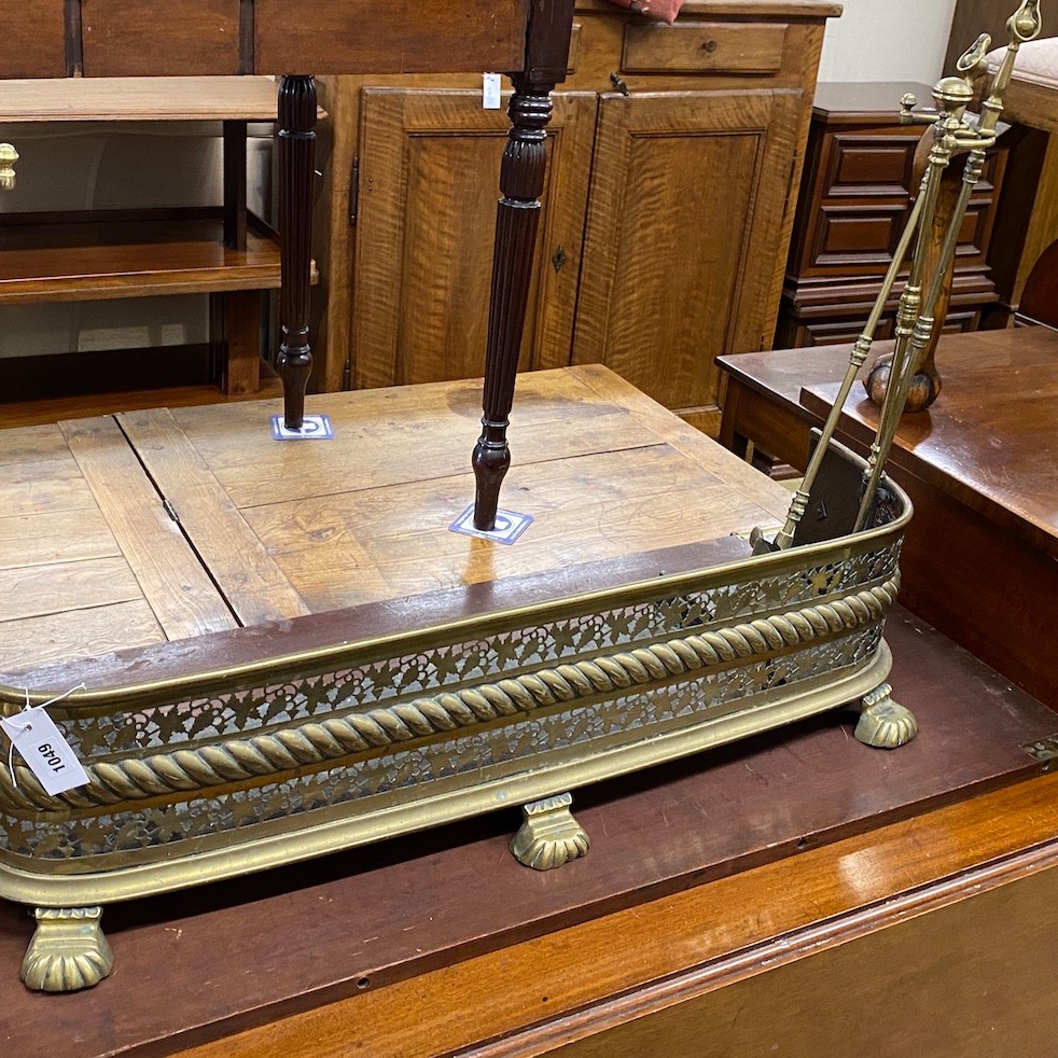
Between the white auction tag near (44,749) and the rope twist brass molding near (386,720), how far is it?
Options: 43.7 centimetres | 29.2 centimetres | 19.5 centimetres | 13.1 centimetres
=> 29.2 centimetres
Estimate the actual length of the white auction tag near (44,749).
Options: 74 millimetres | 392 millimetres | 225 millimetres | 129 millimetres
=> 74 millimetres
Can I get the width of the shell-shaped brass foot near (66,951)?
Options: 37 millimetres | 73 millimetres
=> 73 millimetres
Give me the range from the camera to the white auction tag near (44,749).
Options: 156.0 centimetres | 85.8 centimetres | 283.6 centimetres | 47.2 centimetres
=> 156.0 centimetres
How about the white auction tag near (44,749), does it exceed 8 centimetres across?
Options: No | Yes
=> No
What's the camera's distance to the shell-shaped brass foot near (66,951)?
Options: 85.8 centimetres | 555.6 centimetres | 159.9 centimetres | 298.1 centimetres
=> 159.9 centimetres
